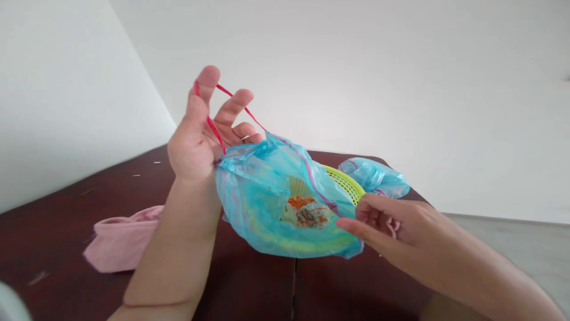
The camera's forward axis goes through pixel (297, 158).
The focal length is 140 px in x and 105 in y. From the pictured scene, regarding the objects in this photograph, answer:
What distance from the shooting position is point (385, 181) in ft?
1.427

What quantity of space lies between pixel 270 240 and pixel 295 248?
0.034m

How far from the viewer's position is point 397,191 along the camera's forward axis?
1.594 feet

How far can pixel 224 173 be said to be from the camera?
0.575 ft

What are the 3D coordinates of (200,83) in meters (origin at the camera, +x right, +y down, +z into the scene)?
(-0.107, -0.110, 0.152)

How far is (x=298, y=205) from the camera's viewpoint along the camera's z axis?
0.325 m

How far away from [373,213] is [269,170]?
0.620ft

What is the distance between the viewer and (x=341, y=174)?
357mm

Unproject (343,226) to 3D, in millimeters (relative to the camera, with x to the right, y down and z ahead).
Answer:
(54, 104, 160)

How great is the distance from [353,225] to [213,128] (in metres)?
0.223

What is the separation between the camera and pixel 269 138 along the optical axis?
0.199 metres

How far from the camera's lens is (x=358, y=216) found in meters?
0.198

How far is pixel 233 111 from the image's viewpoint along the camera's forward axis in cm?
17.5

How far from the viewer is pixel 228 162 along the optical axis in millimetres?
178

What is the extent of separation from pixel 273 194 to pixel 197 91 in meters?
0.242

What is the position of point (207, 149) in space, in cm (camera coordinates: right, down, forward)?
(-10.8, -1.4, 16.6)

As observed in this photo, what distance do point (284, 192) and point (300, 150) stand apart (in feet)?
0.516
